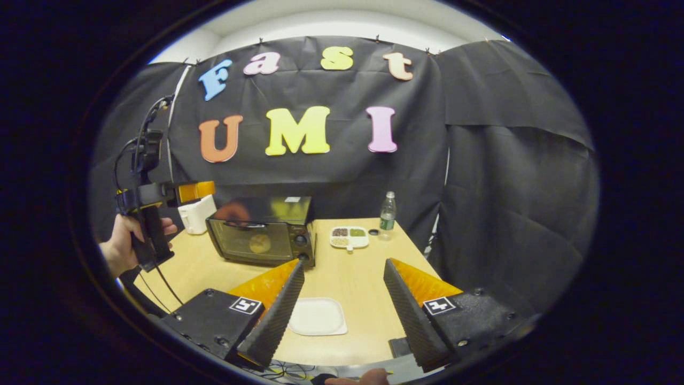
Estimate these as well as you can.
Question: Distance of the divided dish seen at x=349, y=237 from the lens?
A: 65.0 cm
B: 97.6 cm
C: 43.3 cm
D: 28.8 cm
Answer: A

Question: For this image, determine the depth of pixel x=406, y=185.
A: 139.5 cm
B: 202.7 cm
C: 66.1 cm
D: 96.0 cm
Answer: D

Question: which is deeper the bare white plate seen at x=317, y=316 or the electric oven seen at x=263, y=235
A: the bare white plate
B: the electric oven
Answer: B

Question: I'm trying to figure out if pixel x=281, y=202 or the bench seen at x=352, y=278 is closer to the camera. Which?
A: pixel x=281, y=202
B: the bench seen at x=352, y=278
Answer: B

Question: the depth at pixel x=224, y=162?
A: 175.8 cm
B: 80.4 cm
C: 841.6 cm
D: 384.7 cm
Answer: B

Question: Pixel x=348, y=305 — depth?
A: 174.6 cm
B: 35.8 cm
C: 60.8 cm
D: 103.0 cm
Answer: B

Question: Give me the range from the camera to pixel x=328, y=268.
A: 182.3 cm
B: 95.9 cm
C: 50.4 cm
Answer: C

